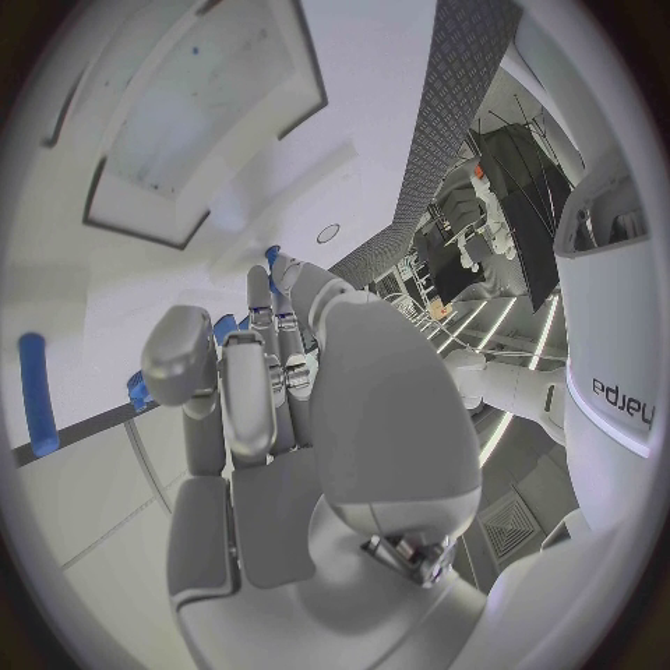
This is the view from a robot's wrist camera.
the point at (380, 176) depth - 0.12 meters
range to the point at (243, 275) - 0.13 meters
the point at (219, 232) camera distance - 0.08 meters
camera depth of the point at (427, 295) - 2.99 meters
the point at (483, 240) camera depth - 1.85 meters
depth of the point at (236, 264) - 0.11 meters
